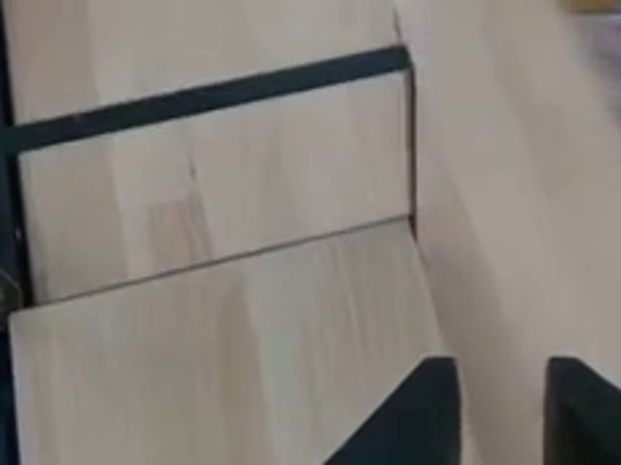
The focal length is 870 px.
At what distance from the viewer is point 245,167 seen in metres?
0.510

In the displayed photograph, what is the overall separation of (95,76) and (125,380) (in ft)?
0.710

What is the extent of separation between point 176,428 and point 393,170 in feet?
0.623

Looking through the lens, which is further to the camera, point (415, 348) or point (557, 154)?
point (557, 154)

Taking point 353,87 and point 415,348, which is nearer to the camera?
point 415,348

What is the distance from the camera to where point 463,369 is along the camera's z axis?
0.443 m

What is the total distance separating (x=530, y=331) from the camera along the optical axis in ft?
1.464

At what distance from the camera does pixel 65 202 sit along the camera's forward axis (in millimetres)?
516

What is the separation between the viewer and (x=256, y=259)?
434 millimetres

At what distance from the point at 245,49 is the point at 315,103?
60 mm

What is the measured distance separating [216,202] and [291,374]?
13.4cm

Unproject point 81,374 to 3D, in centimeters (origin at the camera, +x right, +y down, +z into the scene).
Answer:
(-10.4, 6.6, 42.0)

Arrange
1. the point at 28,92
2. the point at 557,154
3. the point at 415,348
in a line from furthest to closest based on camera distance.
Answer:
the point at 28,92
the point at 557,154
the point at 415,348

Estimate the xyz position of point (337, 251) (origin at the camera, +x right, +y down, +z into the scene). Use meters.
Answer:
(0.015, 0.009, 0.430)

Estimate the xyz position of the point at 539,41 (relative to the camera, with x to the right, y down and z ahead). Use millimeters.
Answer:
(142, -118, 523)

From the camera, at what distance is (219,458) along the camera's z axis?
39.5 cm

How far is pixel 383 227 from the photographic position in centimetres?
43.3

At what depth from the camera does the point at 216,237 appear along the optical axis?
19.44 inches

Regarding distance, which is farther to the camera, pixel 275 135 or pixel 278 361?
pixel 275 135

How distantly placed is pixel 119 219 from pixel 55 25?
149mm

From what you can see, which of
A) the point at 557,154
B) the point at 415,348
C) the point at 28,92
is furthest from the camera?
the point at 28,92

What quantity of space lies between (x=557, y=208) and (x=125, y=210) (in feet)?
0.801

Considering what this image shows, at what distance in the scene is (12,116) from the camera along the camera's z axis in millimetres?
548
